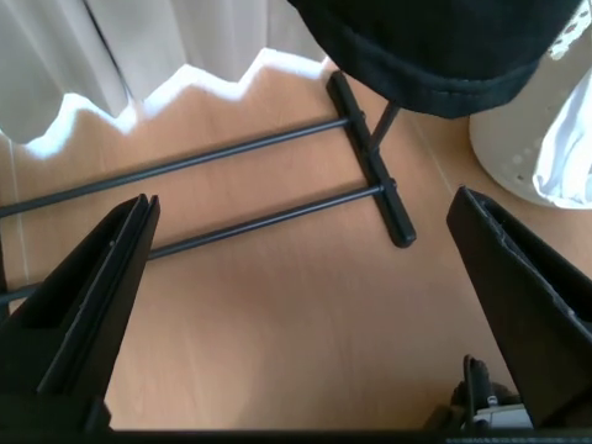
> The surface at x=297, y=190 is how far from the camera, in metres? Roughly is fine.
0.82 m
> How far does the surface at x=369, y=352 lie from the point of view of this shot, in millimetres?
722 mm
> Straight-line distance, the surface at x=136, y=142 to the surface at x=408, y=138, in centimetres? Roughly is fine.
58 cm
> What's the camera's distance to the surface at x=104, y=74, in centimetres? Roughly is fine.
70 cm
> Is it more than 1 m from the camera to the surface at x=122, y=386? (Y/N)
N
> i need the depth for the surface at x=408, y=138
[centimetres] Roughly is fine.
88 cm
